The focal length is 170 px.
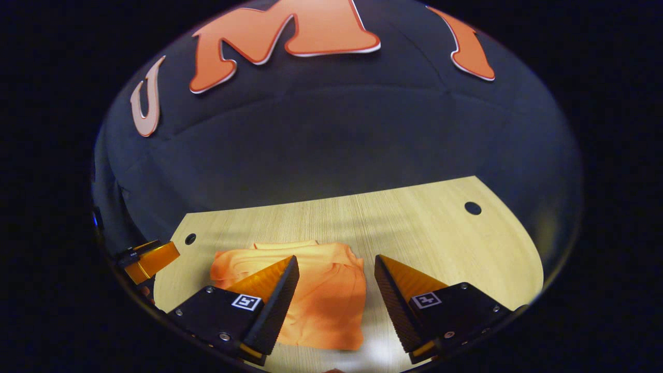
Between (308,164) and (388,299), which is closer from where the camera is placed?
(388,299)

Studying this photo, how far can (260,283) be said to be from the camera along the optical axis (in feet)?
0.300

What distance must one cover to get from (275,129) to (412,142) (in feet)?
0.921

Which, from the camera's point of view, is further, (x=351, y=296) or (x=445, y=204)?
(x=445, y=204)

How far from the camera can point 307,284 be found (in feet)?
0.771

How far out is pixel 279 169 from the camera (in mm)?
358

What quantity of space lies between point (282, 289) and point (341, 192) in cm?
34.8

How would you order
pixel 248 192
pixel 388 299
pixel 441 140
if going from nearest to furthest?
pixel 388 299, pixel 441 140, pixel 248 192

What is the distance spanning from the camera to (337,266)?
0.847 feet

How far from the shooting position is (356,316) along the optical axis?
176 millimetres

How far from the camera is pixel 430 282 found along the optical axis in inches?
3.24

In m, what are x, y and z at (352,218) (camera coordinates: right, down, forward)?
(0.044, 0.071, 0.364)

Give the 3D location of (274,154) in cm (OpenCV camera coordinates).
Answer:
(-12.1, -8.7, 32.5)

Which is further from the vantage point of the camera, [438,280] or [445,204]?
[445,204]

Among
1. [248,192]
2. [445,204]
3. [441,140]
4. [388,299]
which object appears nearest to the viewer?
[388,299]

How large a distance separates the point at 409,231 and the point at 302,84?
0.368 metres

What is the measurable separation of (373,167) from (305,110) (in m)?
0.204

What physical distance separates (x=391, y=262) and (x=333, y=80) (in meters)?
0.294

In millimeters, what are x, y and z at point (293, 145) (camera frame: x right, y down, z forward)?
(-77, -102, 313)

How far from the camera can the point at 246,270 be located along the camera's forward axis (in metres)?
0.261

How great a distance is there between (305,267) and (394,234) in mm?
184

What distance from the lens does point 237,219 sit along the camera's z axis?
1.357 ft

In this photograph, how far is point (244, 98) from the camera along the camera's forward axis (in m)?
0.223
